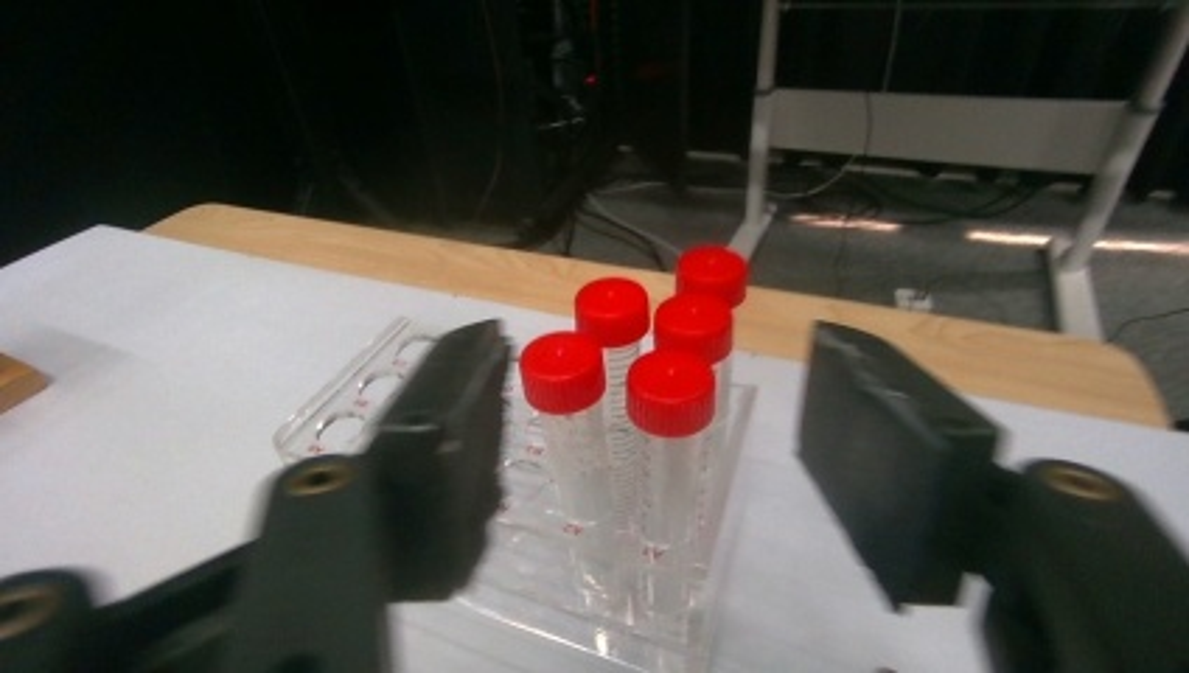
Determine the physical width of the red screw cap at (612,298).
20 mm.
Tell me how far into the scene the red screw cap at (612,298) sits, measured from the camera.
168 mm.
